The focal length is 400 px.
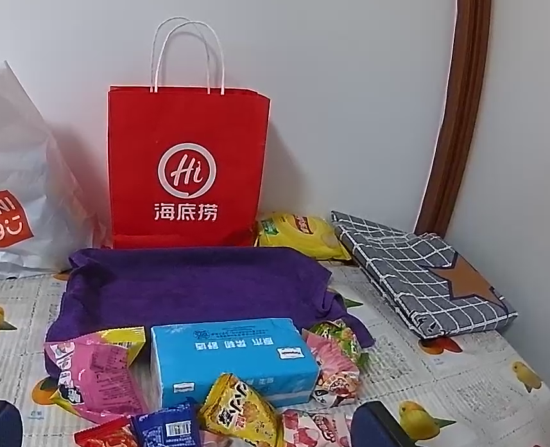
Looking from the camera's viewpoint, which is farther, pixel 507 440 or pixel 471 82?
pixel 471 82

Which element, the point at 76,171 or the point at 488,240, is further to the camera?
the point at 488,240

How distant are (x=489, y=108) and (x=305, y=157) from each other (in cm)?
42.1

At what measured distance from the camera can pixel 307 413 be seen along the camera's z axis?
14.74 inches

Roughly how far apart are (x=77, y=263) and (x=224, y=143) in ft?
0.89

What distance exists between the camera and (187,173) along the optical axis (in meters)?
0.56

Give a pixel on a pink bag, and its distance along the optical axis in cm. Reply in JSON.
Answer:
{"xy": [99, 378], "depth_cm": 30.1}

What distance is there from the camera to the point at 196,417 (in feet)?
1.04

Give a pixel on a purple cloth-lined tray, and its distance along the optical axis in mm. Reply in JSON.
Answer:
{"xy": [194, 288], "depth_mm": 549}

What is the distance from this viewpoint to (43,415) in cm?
29.6

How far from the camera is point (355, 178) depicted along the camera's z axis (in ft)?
2.64

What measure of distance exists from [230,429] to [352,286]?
1.238 feet

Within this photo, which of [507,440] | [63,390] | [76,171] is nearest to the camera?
[63,390]

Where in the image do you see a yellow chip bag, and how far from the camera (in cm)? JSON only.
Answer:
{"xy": [296, 234], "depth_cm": 69.5}

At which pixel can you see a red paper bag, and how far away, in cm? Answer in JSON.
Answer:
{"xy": [189, 166], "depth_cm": 56.1}

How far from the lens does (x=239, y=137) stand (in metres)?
0.56

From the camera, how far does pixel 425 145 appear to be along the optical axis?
82.9 cm

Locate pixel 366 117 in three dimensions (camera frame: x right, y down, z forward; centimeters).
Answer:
(18.6, -21.1, 75.3)

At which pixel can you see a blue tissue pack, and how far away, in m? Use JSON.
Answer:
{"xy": [233, 362], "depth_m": 0.345}

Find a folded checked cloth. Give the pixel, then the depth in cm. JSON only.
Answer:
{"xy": [418, 269], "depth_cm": 71.4}

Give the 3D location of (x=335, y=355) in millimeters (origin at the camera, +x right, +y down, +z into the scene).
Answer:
(66, 133, 390)

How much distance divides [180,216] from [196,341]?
0.27 metres

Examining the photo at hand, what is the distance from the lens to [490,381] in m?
0.46
